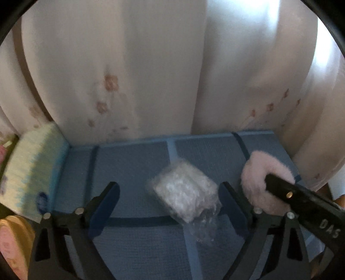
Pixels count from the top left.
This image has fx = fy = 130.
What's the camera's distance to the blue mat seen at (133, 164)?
7 inches
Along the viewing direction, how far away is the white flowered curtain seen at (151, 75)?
4 inches
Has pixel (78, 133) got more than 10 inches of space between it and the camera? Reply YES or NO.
NO
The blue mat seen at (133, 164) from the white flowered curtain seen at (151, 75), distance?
4 inches
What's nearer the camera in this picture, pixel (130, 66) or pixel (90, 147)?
Pixel (130, 66)
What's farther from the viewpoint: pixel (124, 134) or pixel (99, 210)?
Pixel (124, 134)
